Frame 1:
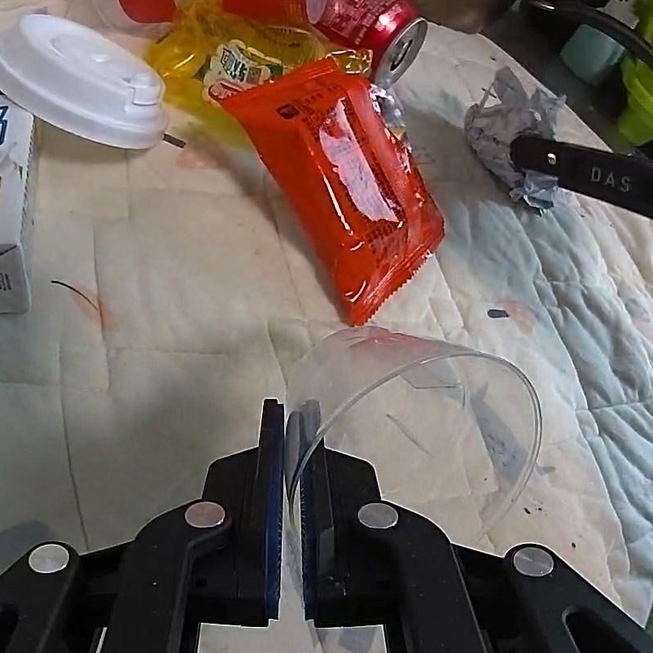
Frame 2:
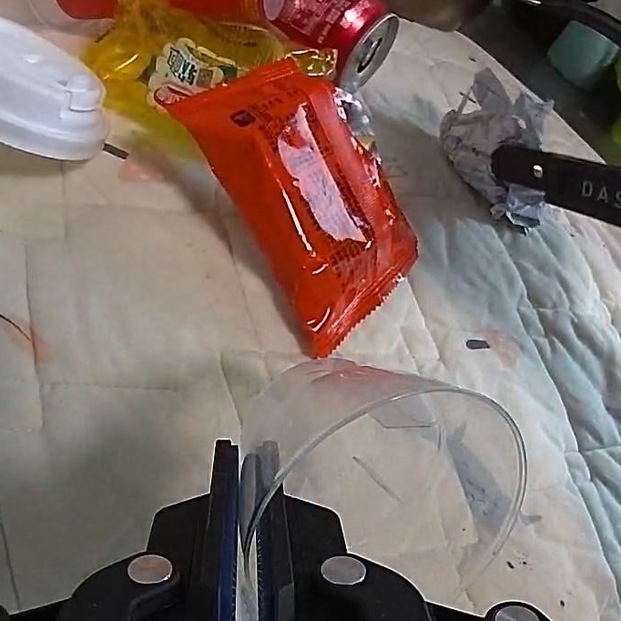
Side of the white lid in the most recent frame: left.
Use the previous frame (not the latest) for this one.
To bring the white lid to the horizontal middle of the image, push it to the right.
